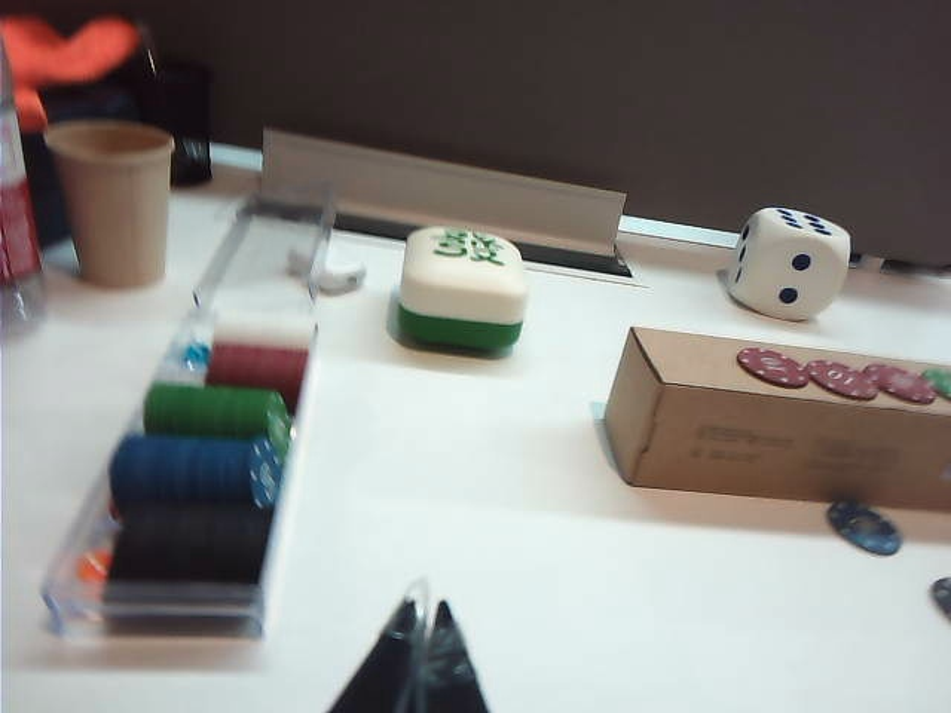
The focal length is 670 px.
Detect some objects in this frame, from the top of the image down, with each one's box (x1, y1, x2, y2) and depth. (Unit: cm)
1. plastic bottle: [0, 37, 45, 336], 38.5 cm
2. brown paper cup: [45, 120, 174, 288], 42.0 cm
3. clear plastic case: [42, 190, 334, 636], 51.7 cm
4. white dice: [727, 208, 850, 321], 59.8 cm
5. brown cardboard box: [605, 328, 951, 509], 35.3 cm
6. red poker chip: [737, 348, 810, 388], 37.5 cm
7. red poker chip: [805, 359, 878, 400], 37.6 cm
8. red poker chip: [863, 364, 936, 404], 38.3 cm
9. blue poker chip: [248, 437, 282, 508], 29.3 cm
10. blue poker chip: [826, 501, 902, 556], 37.3 cm

